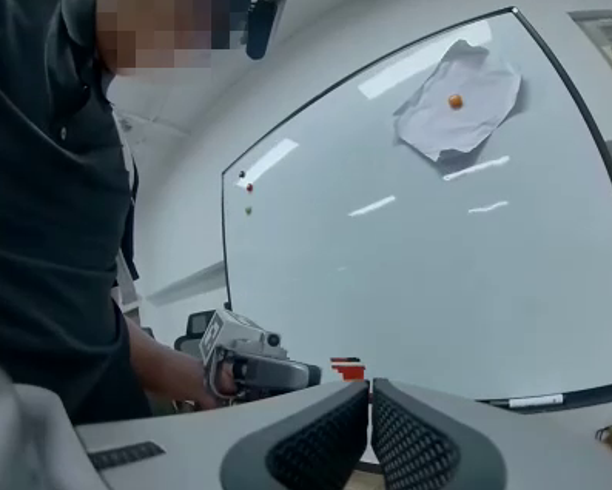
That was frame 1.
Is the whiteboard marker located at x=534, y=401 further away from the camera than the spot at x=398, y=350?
No.
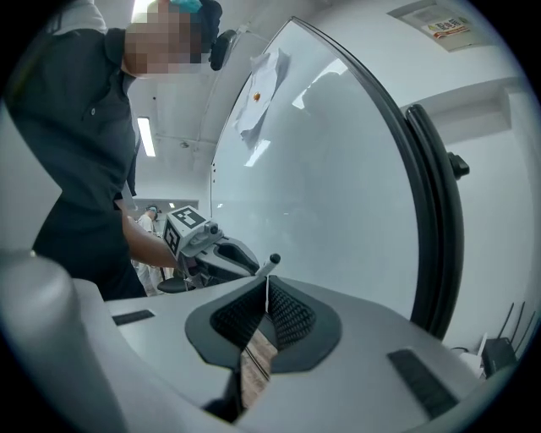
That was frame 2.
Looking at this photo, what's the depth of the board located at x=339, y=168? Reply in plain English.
14.4 centimeters, roughly.
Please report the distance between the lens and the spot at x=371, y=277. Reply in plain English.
Estimated at 11.2 centimeters.
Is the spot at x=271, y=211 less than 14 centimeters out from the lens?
No.
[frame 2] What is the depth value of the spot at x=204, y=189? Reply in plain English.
The camera is 359.5 centimeters from the spot at x=204, y=189.
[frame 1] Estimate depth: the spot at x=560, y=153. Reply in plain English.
Around 25.5 centimeters.
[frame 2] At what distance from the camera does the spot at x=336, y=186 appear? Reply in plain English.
About 14.9 centimeters from the camera.
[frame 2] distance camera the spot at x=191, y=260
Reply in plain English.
It's 19.2 centimeters away.
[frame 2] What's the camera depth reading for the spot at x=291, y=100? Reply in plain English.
Looks like 20.3 centimeters.
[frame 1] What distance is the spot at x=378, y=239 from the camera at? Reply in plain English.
It's roughly 51.6 centimeters from the lens.
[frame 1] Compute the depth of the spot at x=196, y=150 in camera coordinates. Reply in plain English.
About 233.3 centimeters from the camera.
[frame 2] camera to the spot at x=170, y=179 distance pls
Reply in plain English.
Depth: 307.1 centimeters.
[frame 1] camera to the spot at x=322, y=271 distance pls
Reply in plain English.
62.6 centimeters from the camera.
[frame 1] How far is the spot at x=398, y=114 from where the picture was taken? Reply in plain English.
I'd say 49.3 centimeters.
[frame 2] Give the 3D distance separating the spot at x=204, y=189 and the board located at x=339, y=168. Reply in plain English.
It's about 409.3 centimeters.
